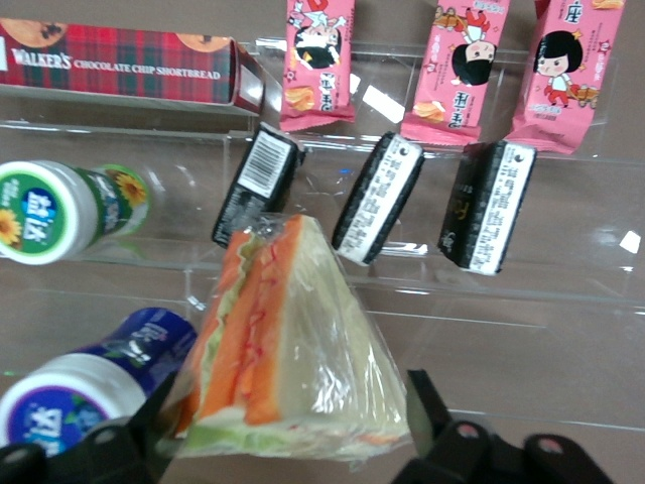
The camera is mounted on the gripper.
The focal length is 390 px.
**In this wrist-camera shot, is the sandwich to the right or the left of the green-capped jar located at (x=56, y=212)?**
right

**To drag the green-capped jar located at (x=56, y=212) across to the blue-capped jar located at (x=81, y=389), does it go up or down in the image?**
down

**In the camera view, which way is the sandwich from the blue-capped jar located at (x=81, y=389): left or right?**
right

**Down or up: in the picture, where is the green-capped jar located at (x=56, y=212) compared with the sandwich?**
up

